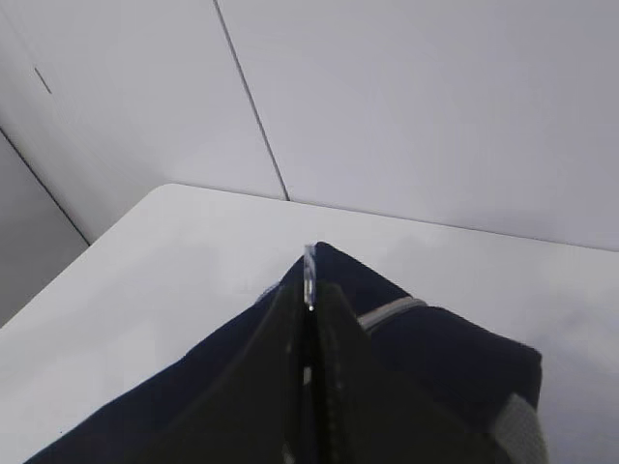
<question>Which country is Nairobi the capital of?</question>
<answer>Nairobi is the capital of Kenya.</answer>
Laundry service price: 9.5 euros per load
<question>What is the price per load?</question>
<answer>The price is 9.5 euros per load.</answer>
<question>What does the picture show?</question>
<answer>A dark navy piece of fabric with a light grey strip lies on a white surface in front of a pale wall, with a dark gripper reaching over it.</answer>
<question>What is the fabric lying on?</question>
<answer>A plain white surface</answer>
<question>What's the depth to the spot at (79, 226)? Tell me briefly.</question>
<answer>Estimated at 111 centimetres.</answer>
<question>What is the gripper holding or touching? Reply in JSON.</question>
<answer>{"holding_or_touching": "possibly the dark fabric, but contact is unclear"}</answer>
